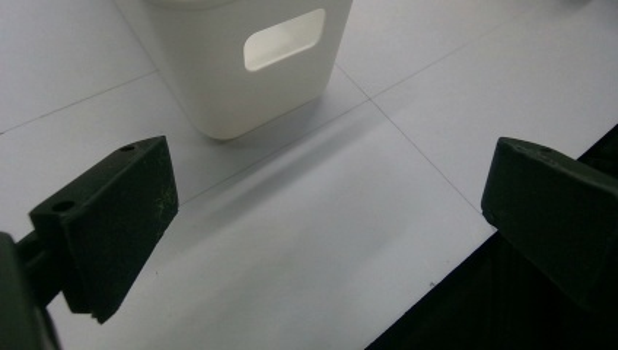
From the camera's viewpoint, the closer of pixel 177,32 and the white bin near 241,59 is pixel 177,32.
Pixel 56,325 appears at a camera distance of 13.3 cm.
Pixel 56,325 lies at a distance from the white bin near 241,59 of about 13.7 cm.
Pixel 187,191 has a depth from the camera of 16.9 cm.
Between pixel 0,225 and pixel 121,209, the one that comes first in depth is pixel 121,209.
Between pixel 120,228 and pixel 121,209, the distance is 0.4 cm.
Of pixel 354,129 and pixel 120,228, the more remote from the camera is pixel 354,129.
